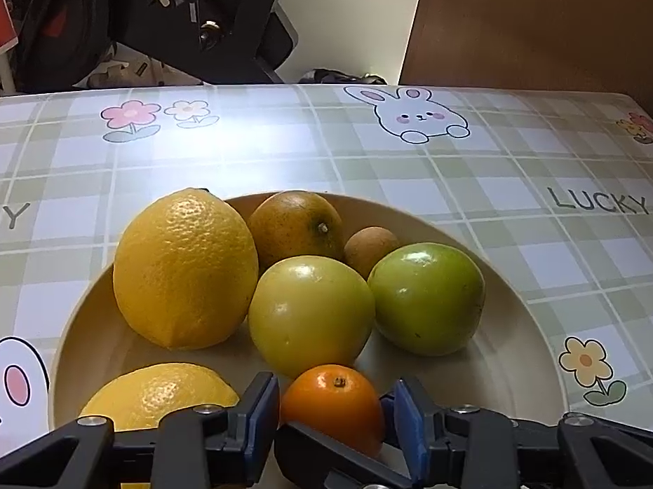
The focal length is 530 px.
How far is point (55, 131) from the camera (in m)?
0.297
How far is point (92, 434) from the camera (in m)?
0.089
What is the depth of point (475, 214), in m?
0.295
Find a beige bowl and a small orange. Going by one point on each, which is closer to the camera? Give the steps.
Beige bowl: pixel (506, 372), depth ≈ 21.0 cm
Small orange: pixel (334, 401), depth ≈ 14.3 cm
Comparison: 14.3 < 21.0
Answer: small orange
